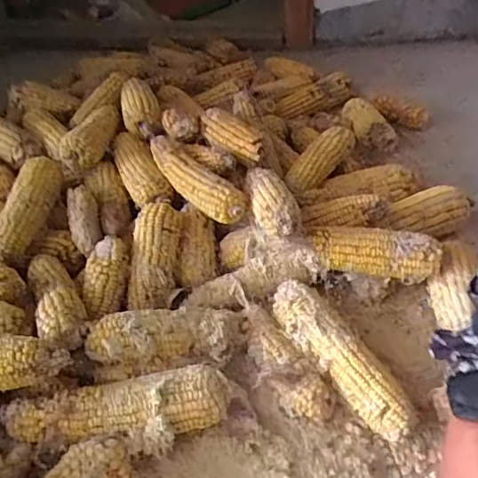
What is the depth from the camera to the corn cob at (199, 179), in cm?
69.3
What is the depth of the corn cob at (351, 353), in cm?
54.6
